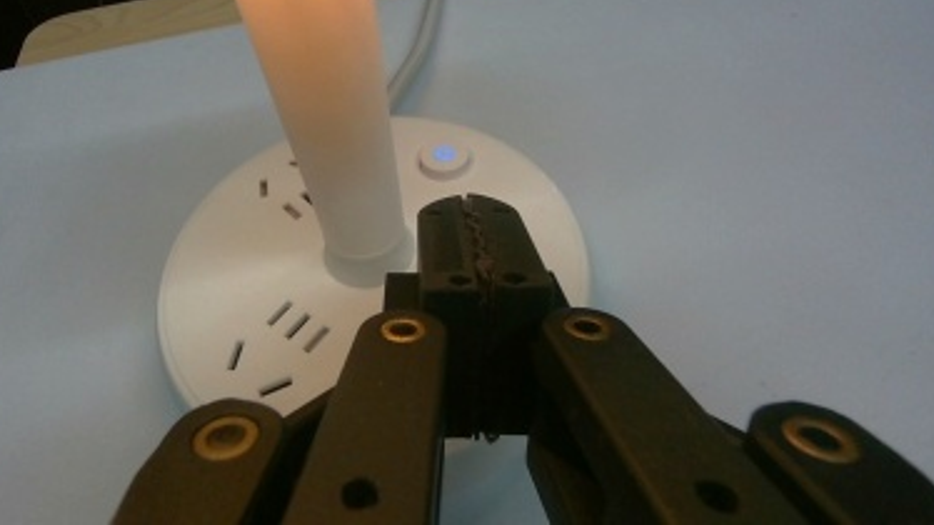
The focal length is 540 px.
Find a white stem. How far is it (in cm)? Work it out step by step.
Position in the image: (320, 86)
Edges: (272, 98), (380, 59)
Size in the image = sqrt((380 - 272)^2 + (98 - 59)^2) = 115 px
True size: about 2.1 cm
Depth = focal length * true size / size in the image = 540 * 2.1 / 115 = 9.9 cm
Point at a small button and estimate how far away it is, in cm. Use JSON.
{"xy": [445, 156], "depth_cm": 16.5}
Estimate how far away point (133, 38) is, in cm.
32.2
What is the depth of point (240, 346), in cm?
13.2
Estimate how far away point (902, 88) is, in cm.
21.5
